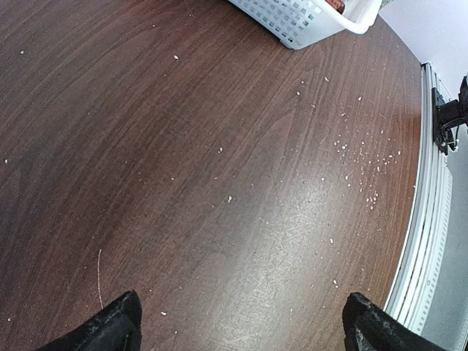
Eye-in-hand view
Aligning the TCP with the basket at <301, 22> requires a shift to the right.
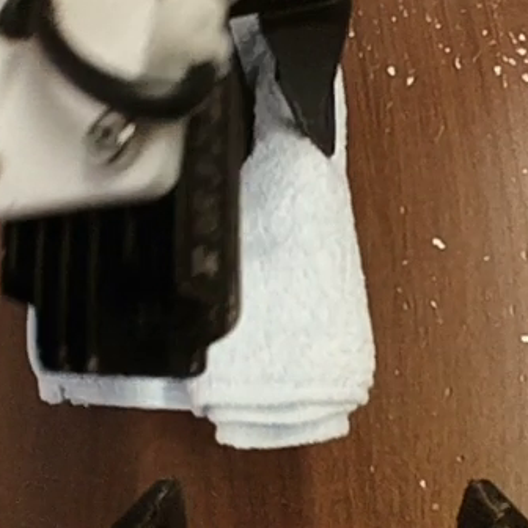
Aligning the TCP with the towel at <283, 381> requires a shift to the left.
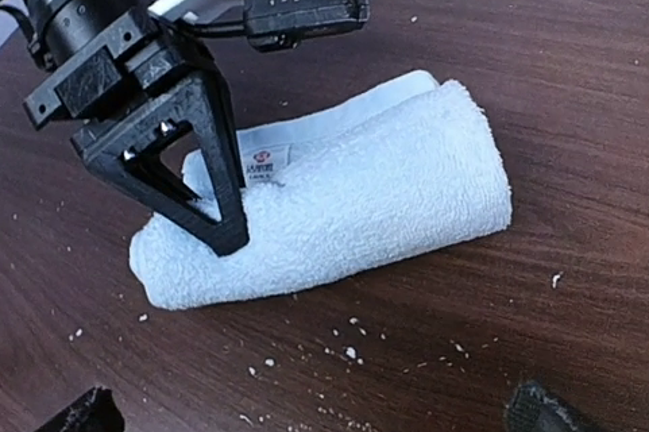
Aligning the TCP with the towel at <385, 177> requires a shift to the right.
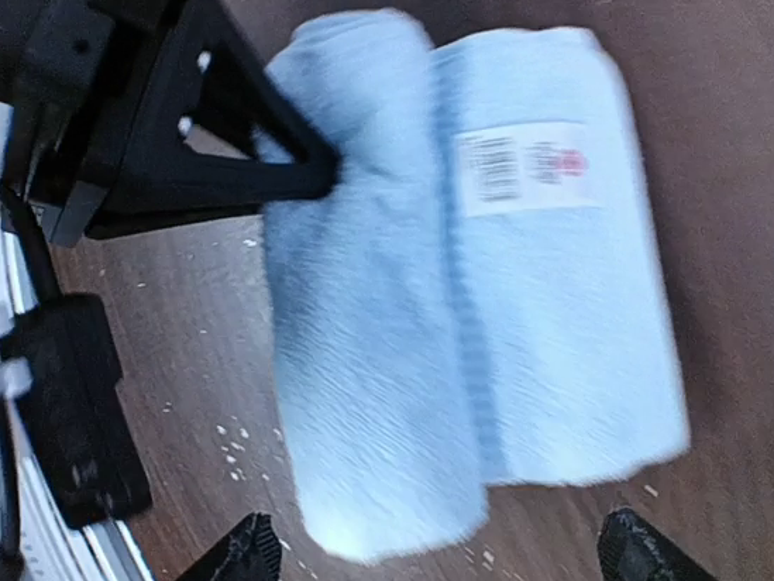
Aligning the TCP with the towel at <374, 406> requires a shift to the left.
